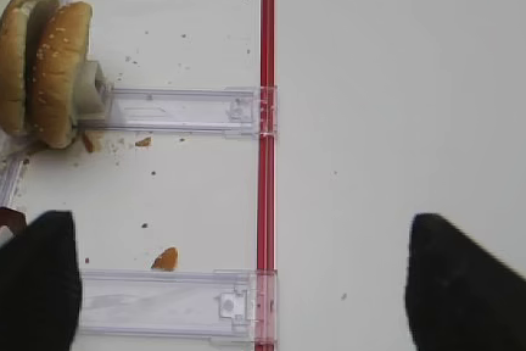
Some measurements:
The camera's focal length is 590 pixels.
[request] What lateral correction lines the TCP up with the plain sesame bun located at 61,56? Answer in a sentence.
[reply] My estimate is 4.0 in left.
[request] Do I correct left or right to get aligned with the unpatched bun located at 28,11? Answer in a sentence.
[reply] I'd say left.
[request] Tell me the distance between the camera and the unpatched bun located at 28,11. Tell me briefly.
[reply] Estimated at 13.4 in.
[request] how far in front of the tool tip is the plain sesame bun located at 61,56, along the approach
Tell me briefly.
[reply] 8.8 in from the fingertips.
